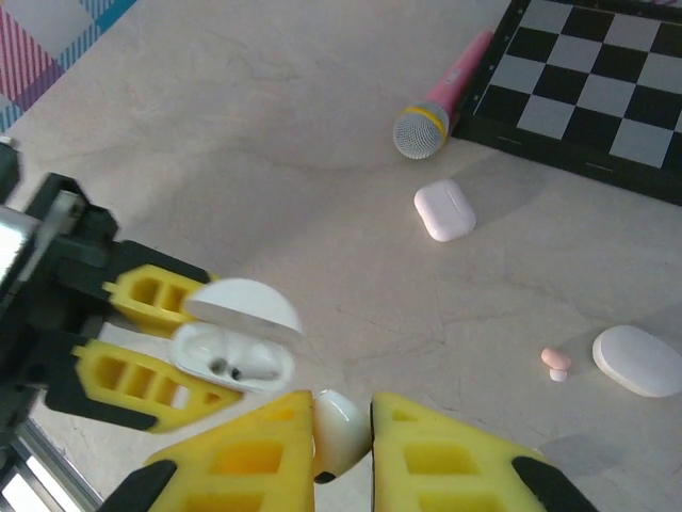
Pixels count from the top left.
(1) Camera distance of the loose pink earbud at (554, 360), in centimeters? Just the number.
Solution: 33.0
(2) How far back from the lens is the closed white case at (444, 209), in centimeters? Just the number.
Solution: 38.4
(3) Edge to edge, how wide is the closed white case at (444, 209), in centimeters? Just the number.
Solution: 4.4
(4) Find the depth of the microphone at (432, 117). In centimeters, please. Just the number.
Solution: 39.2
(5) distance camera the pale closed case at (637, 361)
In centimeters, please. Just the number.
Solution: 30.7
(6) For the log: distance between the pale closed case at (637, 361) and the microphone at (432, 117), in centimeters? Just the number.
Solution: 26.1
